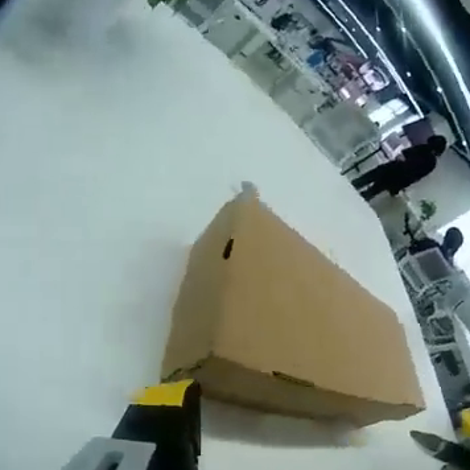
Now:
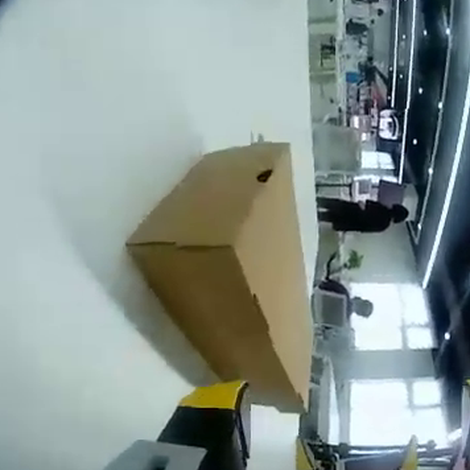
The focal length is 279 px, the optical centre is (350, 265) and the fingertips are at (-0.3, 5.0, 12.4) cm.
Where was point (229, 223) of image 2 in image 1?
[209, 327]
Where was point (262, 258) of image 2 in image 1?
[267, 327]
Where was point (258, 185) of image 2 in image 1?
[225, 264]
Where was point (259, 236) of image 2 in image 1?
[250, 311]
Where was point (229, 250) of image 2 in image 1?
[215, 357]
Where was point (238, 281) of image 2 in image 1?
[252, 369]
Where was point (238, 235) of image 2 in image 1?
[217, 337]
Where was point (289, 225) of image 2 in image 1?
[300, 257]
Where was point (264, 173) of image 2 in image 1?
[227, 247]
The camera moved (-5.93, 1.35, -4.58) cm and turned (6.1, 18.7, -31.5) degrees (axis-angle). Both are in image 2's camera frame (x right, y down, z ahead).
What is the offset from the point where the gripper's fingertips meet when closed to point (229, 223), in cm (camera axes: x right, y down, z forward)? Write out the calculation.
Match in image 1: (209, 327)
Lens distortion: large, but it mostly cancels out here
Corrected for the turn = (209, 327) rotated by (-6.1, -18.7, 31.5) degrees = (40, 241)
Parallax in x = 40 − 229 = -189 px
Pixels from centre = 40 − 350 = -310 px
Depth = (focal length × move right − pixels from centre × move ahead) ÷ parallax = (279 × (-5.93) − (-310) × (-4.58)) ÷ (-189) = (-1654.47 − 1419.8) ÷ (-189) = -3074.27 ÷ (-189) = 16.3 cm
Right of the camera ≈ -7.6 cm
Down from the camera ≈ -2.6 cm
From the fingertips = (right, down, depth) − fingertips = (-7.6, -2.6, 16.3) − (-0.3, 5.0, 12.4) = (-7.3, -7.6, 3.9) cm
Would closing now pinch that exact spot? no
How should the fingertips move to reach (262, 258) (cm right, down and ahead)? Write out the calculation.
Match in image 1: (267, 327)
Lens distortion: small
Corrected for the turn = (267, 327) rotated by (-6.1, -18.7, 31.5) degrees = (118, 280)
Parallax in x = 118 − 262 = -144 px
Pixels from centre = 118 − 350 = -232 px
Depth = (focal length × move right − pixels from centre × move ahead) ÷ parallax = (279 × (-5.93) − (-232) × (-4.58)) ÷ (-144) = (-1654.47 − 1062.56) ÷ (-144) = -2717.03 ÷ (-144) = 18.9 cm
Right of the camera ≈ -6.2 cm
Down from the camera ≈ -0.5 cm
From the fingertips = (right, down, depth) − fingertips = (-6.2, -0.5, 18.9) − (-0.3, 5.0, 12.4) = (-5.9, -5.5, 6.5) cm
Would closing now pinch that exact spot? no
